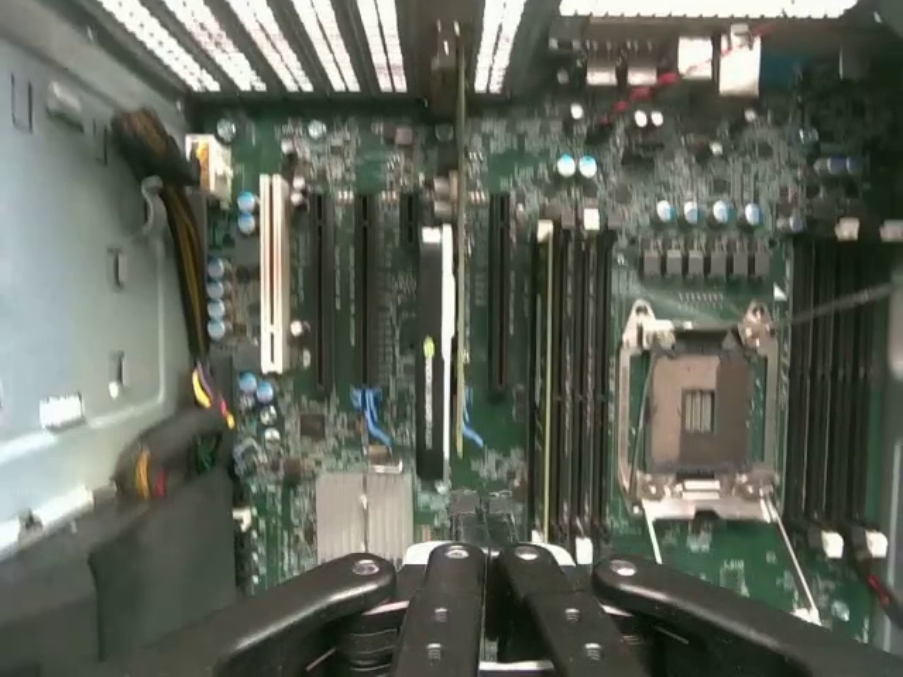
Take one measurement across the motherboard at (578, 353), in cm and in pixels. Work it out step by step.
Actual size ≈ 31.5 cm
Edges: (215, 344), (879, 361)
Size in the image = √((879 - 215)² + (361 - 344)²) = 664 px
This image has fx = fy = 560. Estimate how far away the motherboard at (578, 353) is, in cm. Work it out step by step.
Distance = focal length × actual size / size in the image = 560 × 31.5 / 664 = 26.6 cm
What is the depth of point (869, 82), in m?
0.257
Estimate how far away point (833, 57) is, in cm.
23.6
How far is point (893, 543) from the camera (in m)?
0.260
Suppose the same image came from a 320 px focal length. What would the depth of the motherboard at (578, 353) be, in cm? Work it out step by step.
Distance = focal length × actual size / size in the image = 320 × 31.5 / 664 = 15.2 cm
